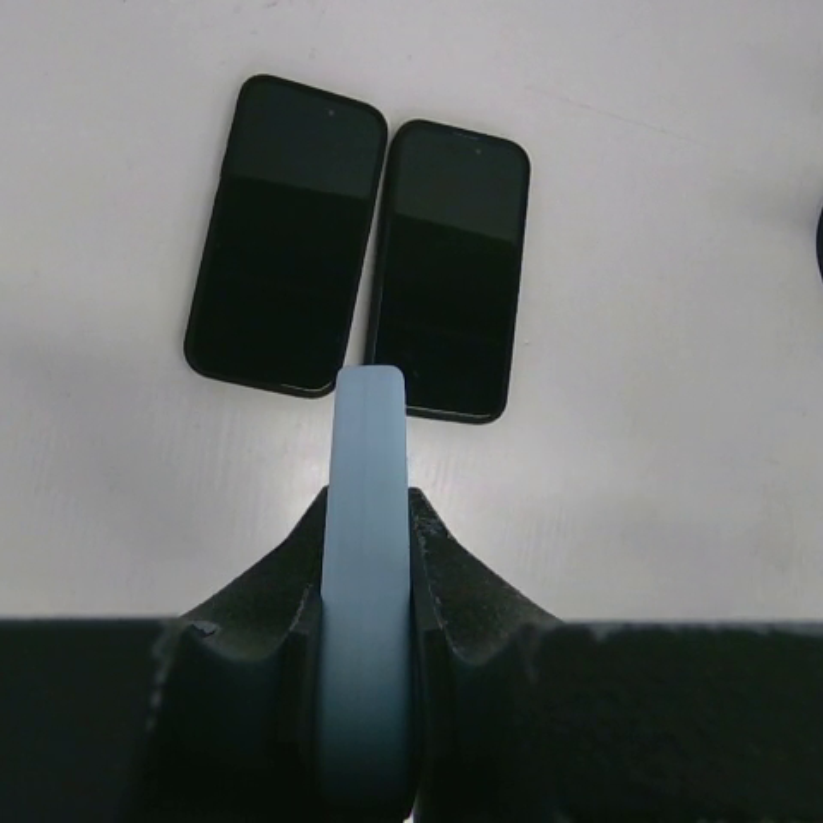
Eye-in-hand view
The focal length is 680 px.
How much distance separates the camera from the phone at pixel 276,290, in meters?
~0.321 meters
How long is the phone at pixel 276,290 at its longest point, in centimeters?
~14.9 centimeters
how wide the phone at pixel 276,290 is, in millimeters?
~73 millimeters
